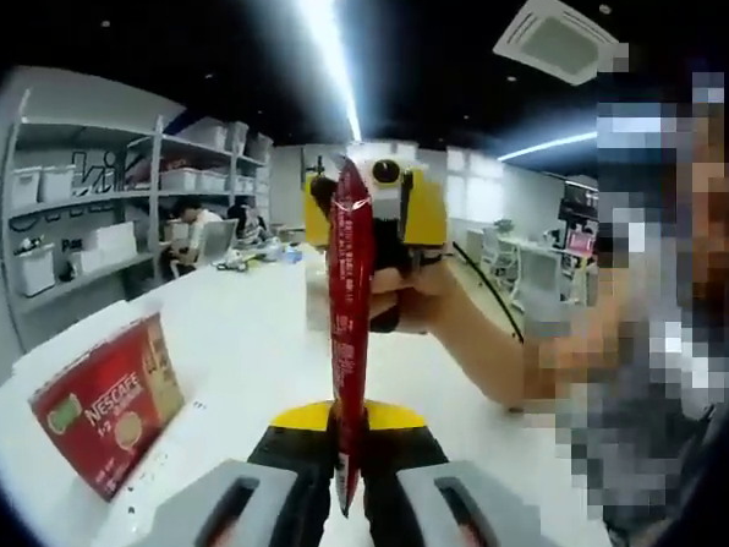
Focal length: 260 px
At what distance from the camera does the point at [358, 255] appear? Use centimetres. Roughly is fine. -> 7 cm
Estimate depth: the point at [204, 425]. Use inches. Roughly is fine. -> 11 in
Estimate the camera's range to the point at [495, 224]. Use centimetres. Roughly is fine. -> 413 cm
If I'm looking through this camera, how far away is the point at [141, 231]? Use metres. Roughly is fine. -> 1.79 m
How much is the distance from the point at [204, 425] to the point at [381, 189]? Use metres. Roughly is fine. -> 0.39 m
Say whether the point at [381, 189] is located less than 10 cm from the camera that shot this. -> no
